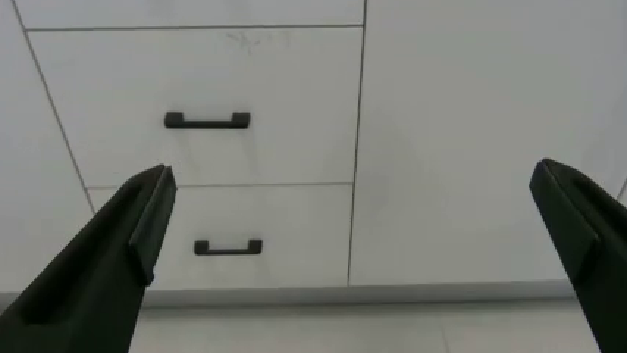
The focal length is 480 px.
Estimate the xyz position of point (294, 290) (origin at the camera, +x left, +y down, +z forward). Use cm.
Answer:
(3.5, 20.3, 84.9)

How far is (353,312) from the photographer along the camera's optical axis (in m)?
0.870

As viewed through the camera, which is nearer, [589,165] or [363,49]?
[363,49]

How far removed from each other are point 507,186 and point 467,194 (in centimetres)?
5.6

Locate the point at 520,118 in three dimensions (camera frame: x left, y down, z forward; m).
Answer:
(-0.263, -0.073, 0.620)

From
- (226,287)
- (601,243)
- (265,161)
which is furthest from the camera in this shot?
(226,287)

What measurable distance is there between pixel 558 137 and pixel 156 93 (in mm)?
517

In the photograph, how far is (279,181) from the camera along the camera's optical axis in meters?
0.672

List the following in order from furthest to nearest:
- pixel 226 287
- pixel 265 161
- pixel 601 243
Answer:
pixel 226 287, pixel 265 161, pixel 601 243

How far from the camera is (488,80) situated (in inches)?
23.24

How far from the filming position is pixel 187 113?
61.5cm

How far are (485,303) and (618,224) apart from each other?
85.8 centimetres

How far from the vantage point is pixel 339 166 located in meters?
0.659

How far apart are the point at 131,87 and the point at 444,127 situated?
39.0 cm

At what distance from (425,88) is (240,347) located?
52.1 cm

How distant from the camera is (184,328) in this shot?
83.6 cm

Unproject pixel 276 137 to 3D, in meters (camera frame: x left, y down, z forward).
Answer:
(0.048, -0.049, 0.633)

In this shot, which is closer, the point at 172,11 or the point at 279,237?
the point at 172,11

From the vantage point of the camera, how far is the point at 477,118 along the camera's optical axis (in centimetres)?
61.9

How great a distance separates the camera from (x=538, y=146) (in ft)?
2.112

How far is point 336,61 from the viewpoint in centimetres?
57.5

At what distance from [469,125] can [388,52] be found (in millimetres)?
149
